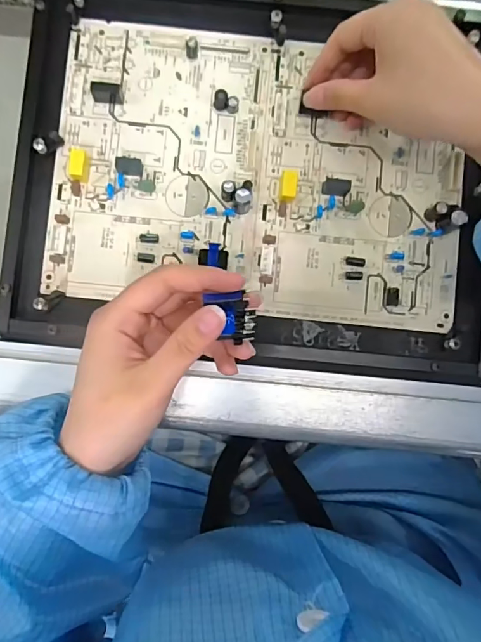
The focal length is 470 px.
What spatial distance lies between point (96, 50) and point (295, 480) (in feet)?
1.341

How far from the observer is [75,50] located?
1.100 ft

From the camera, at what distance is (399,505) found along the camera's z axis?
461mm

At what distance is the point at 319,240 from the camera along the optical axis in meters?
0.337

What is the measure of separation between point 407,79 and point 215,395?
22.1cm

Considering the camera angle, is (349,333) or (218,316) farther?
(349,333)

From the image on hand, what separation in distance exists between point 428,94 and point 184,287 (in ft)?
0.578

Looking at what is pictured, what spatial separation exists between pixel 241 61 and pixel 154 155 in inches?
3.70

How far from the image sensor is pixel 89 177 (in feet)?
1.080

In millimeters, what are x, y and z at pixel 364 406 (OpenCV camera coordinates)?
(83, 58, 320)

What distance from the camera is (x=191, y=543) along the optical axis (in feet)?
1.065

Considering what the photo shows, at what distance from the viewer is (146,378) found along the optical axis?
0.230 m

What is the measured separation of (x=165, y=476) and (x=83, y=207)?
28.7 cm

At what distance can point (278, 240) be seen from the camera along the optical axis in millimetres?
335

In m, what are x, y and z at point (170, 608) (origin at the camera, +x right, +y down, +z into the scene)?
(-0.038, 0.154, 0.246)

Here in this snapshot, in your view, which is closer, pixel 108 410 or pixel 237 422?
pixel 108 410

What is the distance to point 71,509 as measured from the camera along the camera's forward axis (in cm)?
22.6

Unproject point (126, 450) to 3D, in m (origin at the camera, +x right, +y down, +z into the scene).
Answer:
(-0.059, 0.067, 0.239)

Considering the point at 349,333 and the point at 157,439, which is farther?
the point at 157,439

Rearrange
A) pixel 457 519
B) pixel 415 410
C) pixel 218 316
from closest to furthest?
pixel 218 316 < pixel 415 410 < pixel 457 519

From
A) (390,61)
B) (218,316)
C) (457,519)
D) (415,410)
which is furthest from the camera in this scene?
(457,519)

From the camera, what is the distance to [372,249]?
33.9cm

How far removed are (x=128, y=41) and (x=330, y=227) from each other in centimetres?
19.8
